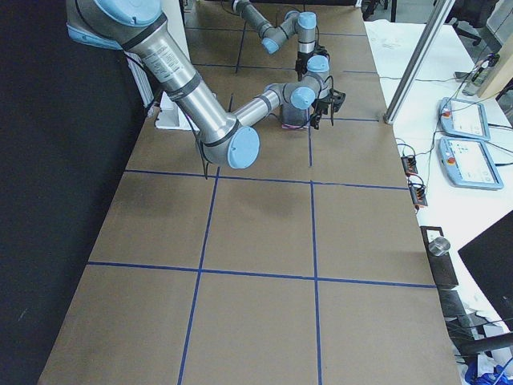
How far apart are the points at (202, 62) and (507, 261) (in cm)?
165.2
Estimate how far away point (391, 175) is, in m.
1.264
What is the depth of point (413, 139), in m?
1.529
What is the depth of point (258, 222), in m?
1.129
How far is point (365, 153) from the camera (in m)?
1.339
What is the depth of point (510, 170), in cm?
141.0
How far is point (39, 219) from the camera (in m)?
0.901
